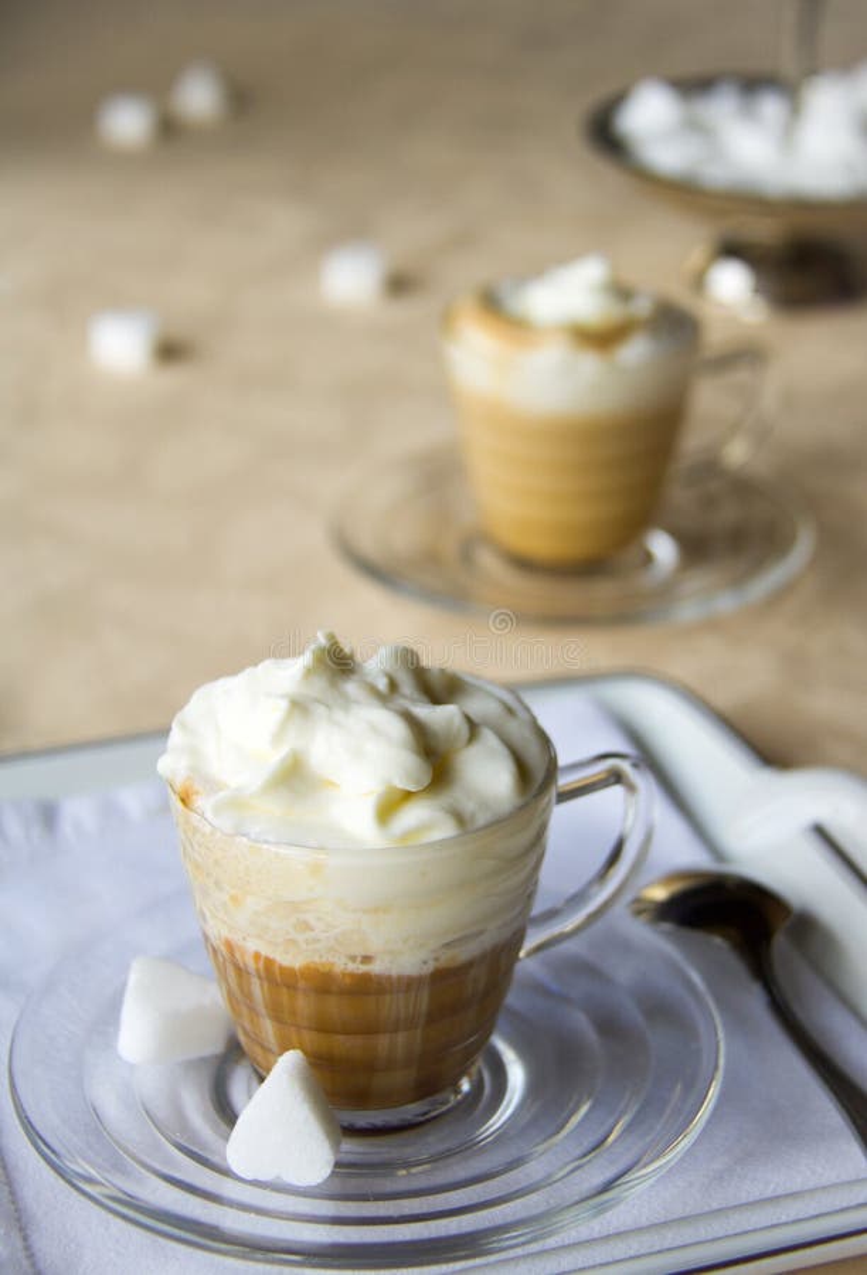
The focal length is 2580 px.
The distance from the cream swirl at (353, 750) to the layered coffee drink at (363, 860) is 1.9 cm.
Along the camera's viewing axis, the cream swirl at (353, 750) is 42.6 cm out.
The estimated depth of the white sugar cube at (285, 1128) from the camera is 42.3 cm.
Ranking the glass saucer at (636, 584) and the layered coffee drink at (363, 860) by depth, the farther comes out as the glass saucer.
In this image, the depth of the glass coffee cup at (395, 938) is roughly 42.9 cm.
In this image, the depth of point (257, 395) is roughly 84.8 cm.
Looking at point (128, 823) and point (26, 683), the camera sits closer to point (128, 823).
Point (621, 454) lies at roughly 67.9 cm from the camera.
